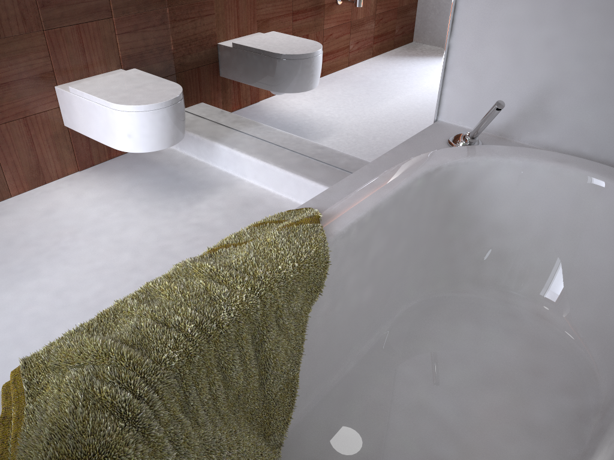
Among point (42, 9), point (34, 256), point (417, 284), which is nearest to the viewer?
point (417, 284)

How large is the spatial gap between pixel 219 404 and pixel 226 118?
1847 mm

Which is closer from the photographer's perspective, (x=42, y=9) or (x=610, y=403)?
(x=610, y=403)

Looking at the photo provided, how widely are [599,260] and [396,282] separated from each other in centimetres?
57

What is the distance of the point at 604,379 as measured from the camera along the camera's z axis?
1393mm

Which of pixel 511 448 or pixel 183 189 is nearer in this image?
pixel 511 448

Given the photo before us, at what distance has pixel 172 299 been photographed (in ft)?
3.26

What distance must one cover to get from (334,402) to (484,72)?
1.14m

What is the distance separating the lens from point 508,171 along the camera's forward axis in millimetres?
1591

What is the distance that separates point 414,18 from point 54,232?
155 centimetres

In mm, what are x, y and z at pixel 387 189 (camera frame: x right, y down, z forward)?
(213, -107, 1402)

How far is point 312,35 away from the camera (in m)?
2.06

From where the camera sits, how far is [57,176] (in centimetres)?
241

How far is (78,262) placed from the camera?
1.91 metres

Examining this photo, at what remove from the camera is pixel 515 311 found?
63.8 inches

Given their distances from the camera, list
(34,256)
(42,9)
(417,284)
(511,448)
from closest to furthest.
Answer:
(511,448) < (417,284) < (34,256) < (42,9)

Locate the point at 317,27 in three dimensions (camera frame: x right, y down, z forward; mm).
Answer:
(40, -772, 2030)

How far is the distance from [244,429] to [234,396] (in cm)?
8

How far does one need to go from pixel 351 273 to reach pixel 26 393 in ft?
2.48

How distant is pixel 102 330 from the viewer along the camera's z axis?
3.17 ft

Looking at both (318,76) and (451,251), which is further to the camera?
(318,76)

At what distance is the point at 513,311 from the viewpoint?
162 centimetres

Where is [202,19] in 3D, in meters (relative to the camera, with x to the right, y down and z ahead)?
(-0.47, -0.95, 2.41)
